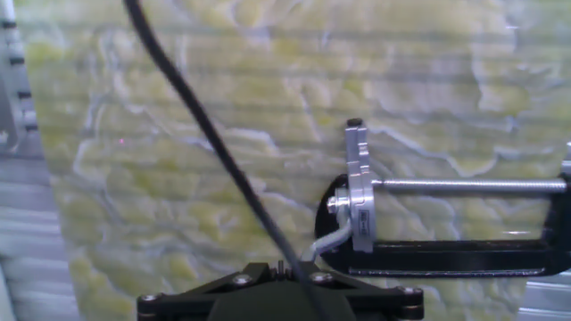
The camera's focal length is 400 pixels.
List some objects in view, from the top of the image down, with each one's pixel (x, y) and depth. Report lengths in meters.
silver metal bracket: [361, 205]; 0.390 m
black metal C-clamp: [347, 242]; 0.475 m

